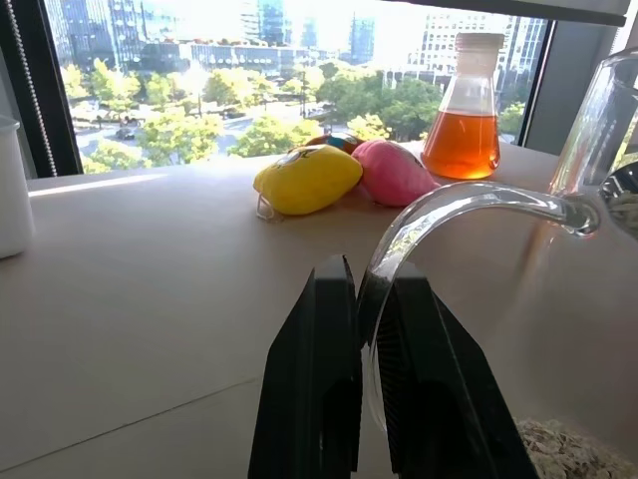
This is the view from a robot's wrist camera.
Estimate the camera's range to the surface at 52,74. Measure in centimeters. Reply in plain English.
In camera coordinates, the surface at 52,74 has a depth of 69.3 cm.
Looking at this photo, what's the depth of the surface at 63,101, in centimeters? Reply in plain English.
From where the picture was taken, the surface at 63,101 is about 74.6 cm away.
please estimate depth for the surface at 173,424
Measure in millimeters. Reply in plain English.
Along the camera's viewing axis, the surface at 173,424 is 177 mm out.
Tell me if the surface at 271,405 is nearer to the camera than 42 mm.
No.
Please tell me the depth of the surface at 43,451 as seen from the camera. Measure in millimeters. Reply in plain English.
From where the picture was taken, the surface at 43,451 is about 164 mm away.
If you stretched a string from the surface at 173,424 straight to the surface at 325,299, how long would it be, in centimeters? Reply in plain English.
A straight line from the surface at 173,424 to the surface at 325,299 would be 14.1 cm long.
